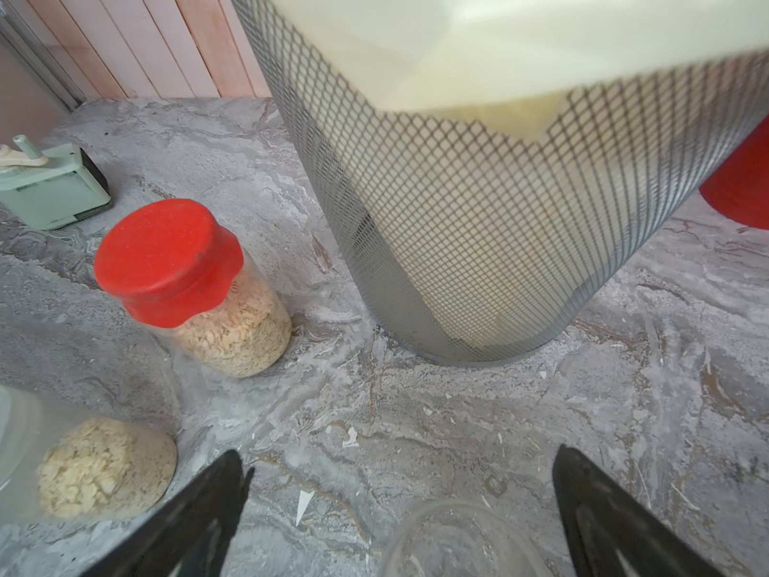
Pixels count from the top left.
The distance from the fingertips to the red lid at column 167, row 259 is 165 millimetres.
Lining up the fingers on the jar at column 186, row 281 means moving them 118 millimetres left and 12 millimetres up.
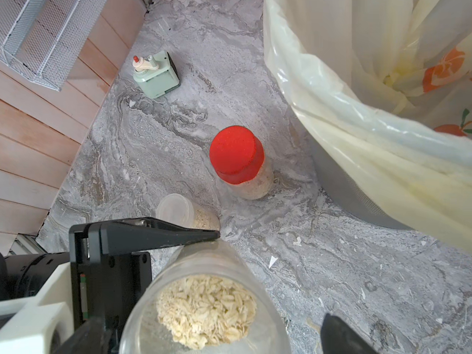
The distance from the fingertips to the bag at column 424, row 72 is 395 millimetres.
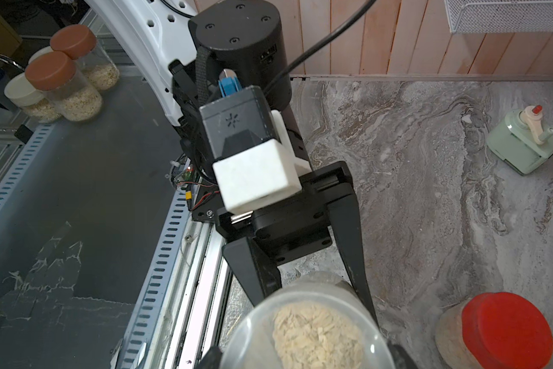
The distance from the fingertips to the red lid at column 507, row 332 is 259 millimetres.
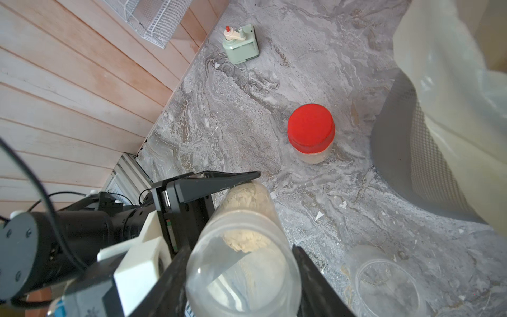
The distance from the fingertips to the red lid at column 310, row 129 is 216 millimetres.
